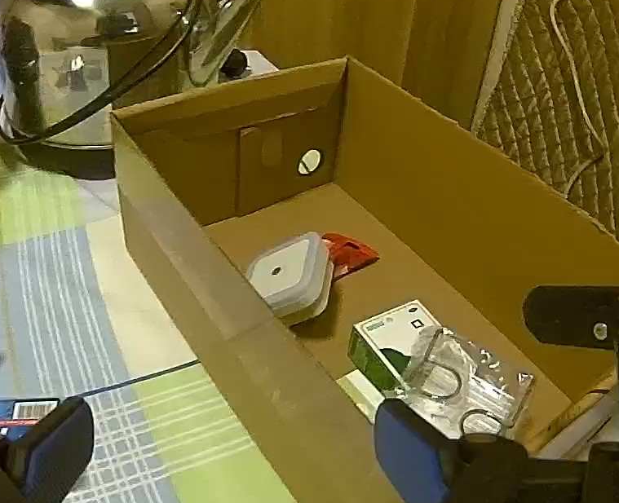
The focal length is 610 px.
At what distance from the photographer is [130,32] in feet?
1.56

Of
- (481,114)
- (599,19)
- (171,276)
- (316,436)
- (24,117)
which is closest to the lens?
(316,436)

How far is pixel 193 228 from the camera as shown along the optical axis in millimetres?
314

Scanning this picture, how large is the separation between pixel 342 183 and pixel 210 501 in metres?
0.32

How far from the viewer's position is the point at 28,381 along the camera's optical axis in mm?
368

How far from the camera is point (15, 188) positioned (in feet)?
1.70

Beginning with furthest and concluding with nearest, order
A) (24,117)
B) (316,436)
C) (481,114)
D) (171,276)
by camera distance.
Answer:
1. (481,114)
2. (24,117)
3. (171,276)
4. (316,436)

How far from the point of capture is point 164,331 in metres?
0.42

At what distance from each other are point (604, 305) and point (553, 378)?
27.5cm

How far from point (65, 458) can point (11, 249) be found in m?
0.40

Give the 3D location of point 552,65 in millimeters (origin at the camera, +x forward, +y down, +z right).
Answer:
(834, -276, 370)

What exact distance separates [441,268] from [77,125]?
13.17 inches

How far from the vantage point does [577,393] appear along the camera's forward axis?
0.39 m

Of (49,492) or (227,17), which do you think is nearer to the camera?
(49,492)

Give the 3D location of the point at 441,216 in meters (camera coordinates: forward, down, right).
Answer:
(0.463, -0.027, 0.103)

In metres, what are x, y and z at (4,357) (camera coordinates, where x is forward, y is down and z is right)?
(0.378, 0.074, -0.209)

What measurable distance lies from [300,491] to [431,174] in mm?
254

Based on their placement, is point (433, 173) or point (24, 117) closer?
point (433, 173)

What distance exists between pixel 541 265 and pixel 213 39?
1.061 ft

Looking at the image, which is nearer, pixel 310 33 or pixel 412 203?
pixel 412 203

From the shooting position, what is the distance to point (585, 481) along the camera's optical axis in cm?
8.3

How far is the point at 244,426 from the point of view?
0.37 meters

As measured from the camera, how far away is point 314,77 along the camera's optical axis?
1.549 ft
